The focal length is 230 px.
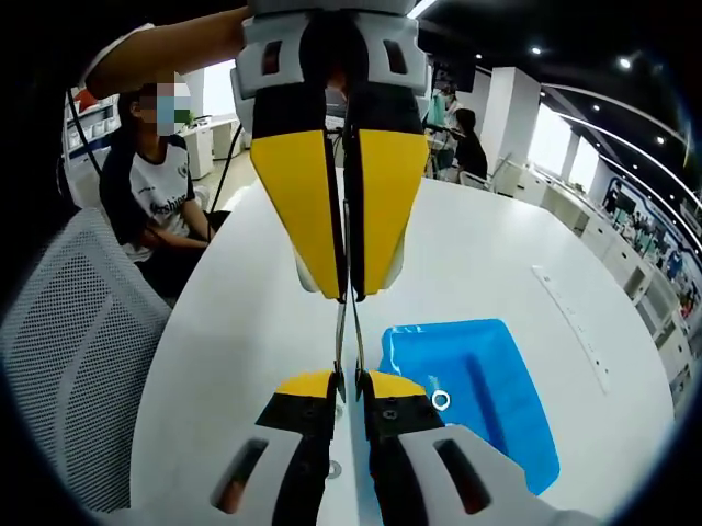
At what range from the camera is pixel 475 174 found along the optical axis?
5.917ft

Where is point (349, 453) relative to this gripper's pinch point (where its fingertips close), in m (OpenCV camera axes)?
(-0.007, 0.076, 0.007)

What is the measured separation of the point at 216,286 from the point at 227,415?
156 mm

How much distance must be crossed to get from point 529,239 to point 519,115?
4.136m

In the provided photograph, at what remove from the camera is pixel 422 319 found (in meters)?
0.244

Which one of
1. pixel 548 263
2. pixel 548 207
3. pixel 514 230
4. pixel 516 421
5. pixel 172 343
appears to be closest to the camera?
pixel 516 421

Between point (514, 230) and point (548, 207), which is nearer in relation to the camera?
point (514, 230)

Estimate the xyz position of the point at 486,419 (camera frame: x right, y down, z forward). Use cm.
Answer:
(12.0, 13.7, 15.1)

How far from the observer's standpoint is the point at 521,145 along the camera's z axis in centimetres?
294.2

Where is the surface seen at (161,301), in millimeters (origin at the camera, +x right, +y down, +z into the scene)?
(-219, 39, 197)

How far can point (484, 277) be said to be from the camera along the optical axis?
0.315 meters

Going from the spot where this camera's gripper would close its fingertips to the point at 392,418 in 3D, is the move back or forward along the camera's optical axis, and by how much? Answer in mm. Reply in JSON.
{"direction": "back", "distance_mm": 59}

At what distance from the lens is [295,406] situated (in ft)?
0.235

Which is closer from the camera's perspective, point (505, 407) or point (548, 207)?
point (505, 407)

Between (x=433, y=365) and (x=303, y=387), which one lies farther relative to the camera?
(x=433, y=365)

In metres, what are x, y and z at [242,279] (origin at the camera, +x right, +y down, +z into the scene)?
(-0.133, 0.015, 0.258)

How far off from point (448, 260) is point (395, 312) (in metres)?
0.149

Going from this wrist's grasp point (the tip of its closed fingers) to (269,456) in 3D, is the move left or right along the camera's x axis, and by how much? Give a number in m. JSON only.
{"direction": "left", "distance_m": 0.026}

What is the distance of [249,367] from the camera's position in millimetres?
177

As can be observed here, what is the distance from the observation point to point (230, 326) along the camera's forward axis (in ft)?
0.678

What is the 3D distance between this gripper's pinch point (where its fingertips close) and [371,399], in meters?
0.049

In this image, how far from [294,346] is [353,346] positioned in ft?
0.181

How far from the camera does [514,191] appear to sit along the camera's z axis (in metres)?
2.705

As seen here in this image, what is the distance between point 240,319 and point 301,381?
0.157 meters

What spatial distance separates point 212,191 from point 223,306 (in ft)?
8.730

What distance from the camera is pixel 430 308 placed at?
0.845 feet

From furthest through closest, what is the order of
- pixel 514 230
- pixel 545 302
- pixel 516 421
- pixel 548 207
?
pixel 548 207, pixel 514 230, pixel 545 302, pixel 516 421
